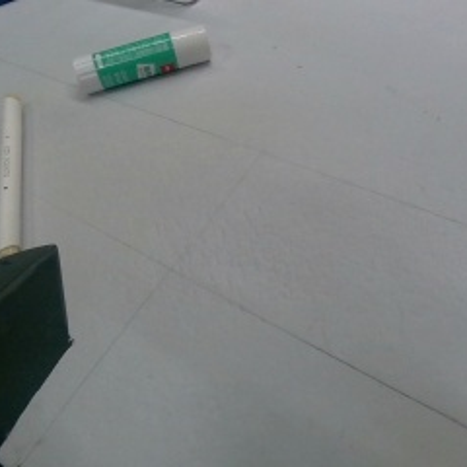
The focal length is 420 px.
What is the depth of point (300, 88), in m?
0.285
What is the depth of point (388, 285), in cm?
19.5
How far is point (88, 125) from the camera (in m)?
0.291
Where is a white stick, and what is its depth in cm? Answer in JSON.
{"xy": [12, 125], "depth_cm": 28.5}
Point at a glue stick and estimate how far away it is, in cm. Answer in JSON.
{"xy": [150, 57], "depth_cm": 29.5}
